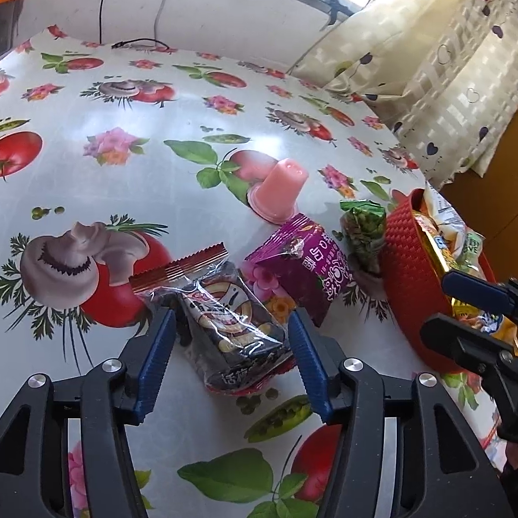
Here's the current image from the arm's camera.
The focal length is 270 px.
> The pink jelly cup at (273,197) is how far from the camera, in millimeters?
202 mm, roughly.
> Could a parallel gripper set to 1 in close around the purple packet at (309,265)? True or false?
false
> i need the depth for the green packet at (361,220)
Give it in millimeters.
188 mm or so.
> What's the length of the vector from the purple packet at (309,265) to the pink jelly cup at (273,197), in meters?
roughly 0.071 m
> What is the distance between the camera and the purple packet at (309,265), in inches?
Somewhere near 6.0 in.
